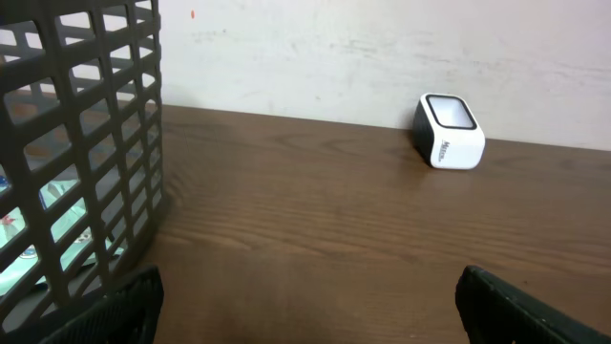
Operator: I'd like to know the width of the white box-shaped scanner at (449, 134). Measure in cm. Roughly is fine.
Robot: Somewhere near 11cm.
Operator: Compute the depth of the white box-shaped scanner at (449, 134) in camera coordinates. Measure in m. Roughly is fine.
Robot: Its depth is about 0.48m.
